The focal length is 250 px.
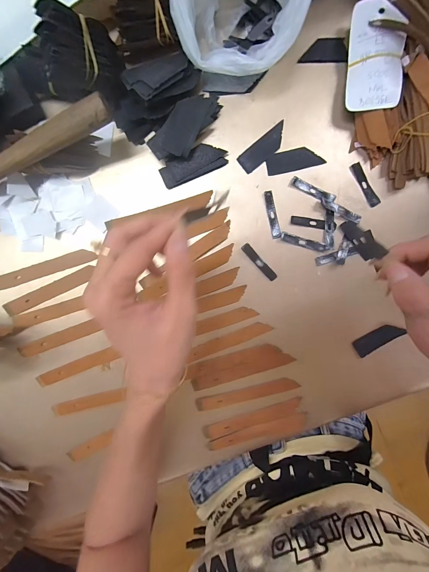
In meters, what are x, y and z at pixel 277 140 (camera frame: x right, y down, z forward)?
(0.071, -0.165, 0.288)

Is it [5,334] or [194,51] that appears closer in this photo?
[194,51]

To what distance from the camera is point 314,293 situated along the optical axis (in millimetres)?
307

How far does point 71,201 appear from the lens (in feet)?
0.94

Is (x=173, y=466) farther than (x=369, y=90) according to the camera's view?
Yes

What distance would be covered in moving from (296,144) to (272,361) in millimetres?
255

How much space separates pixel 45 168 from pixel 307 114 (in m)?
0.29

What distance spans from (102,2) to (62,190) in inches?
7.20

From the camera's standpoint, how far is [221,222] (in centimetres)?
29.5

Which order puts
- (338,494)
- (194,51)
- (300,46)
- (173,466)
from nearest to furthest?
1. (338,494)
2. (194,51)
3. (300,46)
4. (173,466)

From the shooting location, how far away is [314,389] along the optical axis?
1.026 feet

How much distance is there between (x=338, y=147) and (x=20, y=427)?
20.33 inches

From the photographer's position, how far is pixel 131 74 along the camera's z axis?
0.25m

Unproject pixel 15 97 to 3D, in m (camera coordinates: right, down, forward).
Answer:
(-0.212, -0.200, 0.270)

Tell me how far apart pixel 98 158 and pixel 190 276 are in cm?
21.6

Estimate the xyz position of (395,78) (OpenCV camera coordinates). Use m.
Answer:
(0.183, -0.210, 0.257)

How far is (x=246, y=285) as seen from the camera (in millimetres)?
304

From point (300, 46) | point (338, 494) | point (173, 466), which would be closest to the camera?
point (338, 494)

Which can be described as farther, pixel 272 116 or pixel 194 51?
pixel 272 116

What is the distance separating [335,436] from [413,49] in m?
0.46

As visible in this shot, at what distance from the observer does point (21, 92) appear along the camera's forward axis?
27.2 centimetres

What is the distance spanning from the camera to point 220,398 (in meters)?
0.32

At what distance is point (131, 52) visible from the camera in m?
0.28
